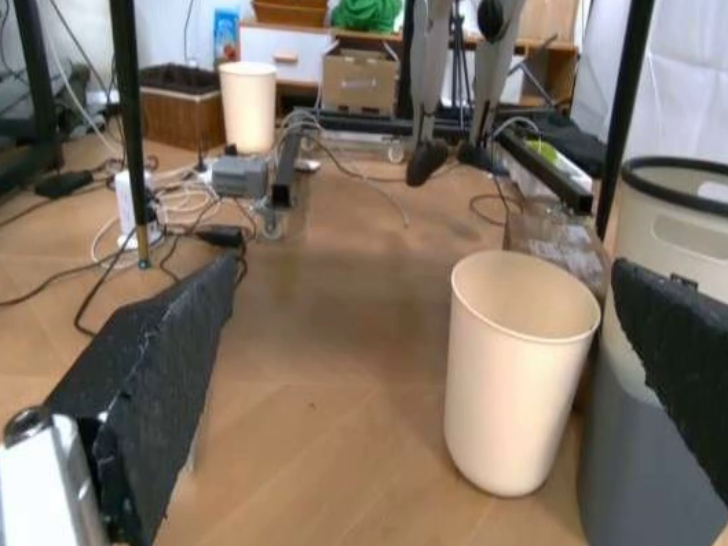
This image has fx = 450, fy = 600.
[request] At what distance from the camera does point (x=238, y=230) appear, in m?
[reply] Roughly 1.370 m.
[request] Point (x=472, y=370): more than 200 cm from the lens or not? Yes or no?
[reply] No.
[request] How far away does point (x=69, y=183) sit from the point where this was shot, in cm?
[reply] Roughly 156.5 cm.
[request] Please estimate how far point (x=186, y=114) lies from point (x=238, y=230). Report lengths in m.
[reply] Roughly 0.811 m.
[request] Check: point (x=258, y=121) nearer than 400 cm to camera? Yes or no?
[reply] Yes.
